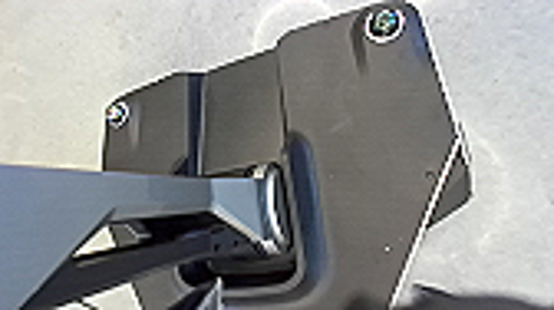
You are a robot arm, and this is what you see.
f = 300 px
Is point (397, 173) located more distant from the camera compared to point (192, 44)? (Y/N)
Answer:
N
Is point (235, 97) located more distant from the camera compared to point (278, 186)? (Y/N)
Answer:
Y
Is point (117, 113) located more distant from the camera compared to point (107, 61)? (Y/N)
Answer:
N
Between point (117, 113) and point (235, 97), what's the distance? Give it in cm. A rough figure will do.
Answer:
It's about 26 centimetres.
